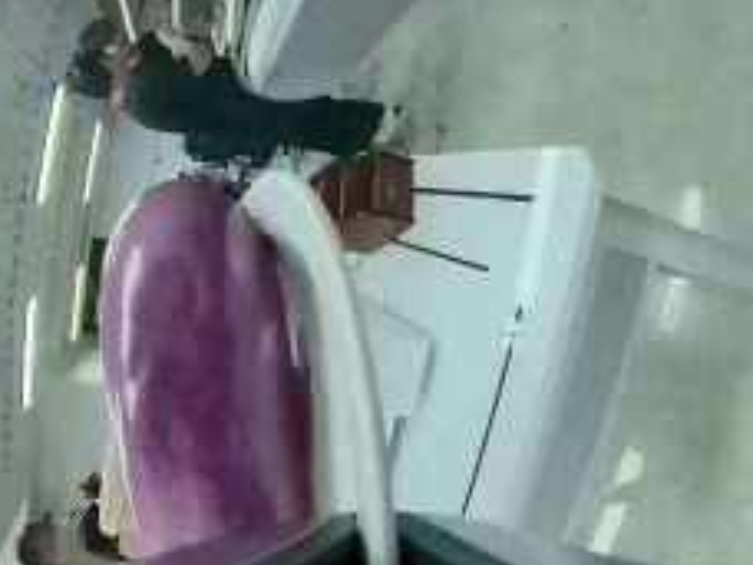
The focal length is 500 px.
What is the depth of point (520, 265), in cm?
45.5
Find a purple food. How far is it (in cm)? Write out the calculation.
Position in the image: (203, 391)
Endpoints: (105, 382), (289, 341)
Size in the image = sqrt((289 - 105)^2 + (382 - 341)^2) = 189 px
Actual size ≈ 4.2 cm
Distance = focal length * actual size / size in the image = 500 * 4.2 / 189 = 11.1 cm
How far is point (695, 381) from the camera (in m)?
1.01
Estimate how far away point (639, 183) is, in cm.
123.8
